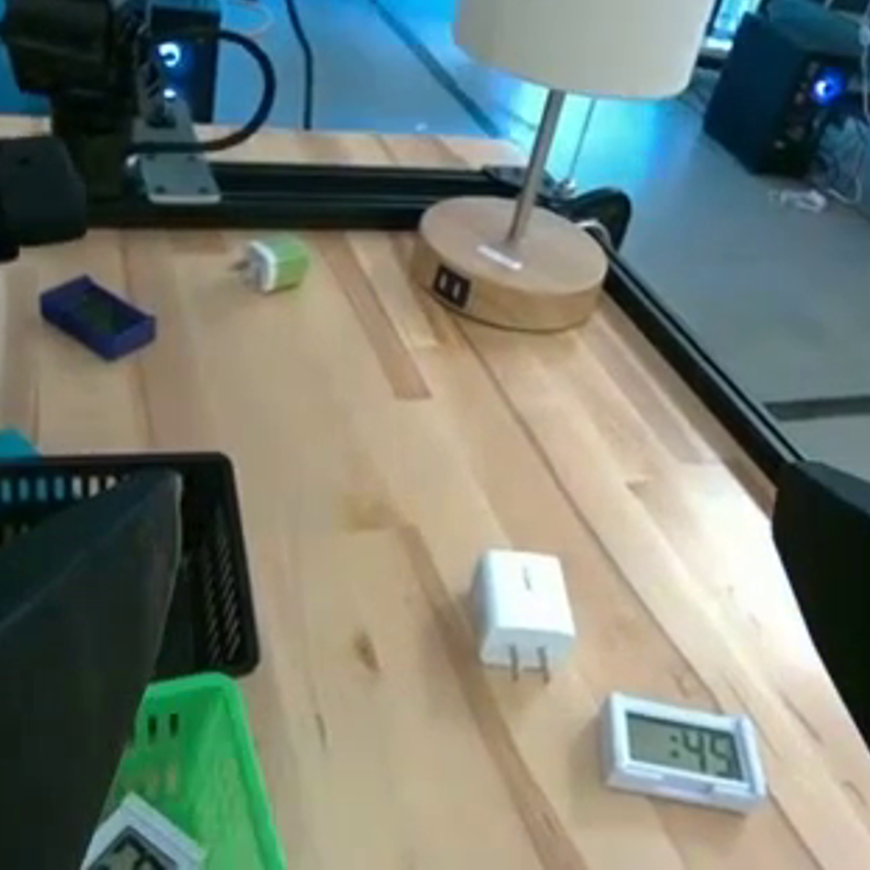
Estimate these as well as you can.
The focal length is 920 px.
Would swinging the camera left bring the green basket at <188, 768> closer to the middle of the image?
yes
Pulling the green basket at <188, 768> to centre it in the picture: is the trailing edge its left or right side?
left
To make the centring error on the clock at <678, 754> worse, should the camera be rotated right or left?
left
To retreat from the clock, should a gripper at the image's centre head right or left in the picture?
left
